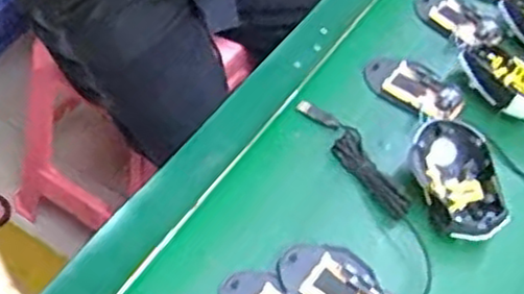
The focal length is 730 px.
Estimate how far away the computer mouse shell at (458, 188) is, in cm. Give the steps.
Endpoints: (431, 120), (484, 241)
Physical size ≈ 12.4 cm
Size in pixels = √((484 − 431)² + (241 − 120)²) = 132 px
Depth = focal length × physical size / size in pixels = 730 × 12.4 / 132 = 68.6 cm
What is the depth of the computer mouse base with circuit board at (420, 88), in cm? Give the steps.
Endpoints: (367, 65), (461, 112)
Physical size ≈ 11.2 cm
Size in pixels = √((461 − 367)² + (112 − 65)²) = 105 px
Depth = focal length × physical size / size in pixels = 730 × 11.2 / 105 = 77.9 cm
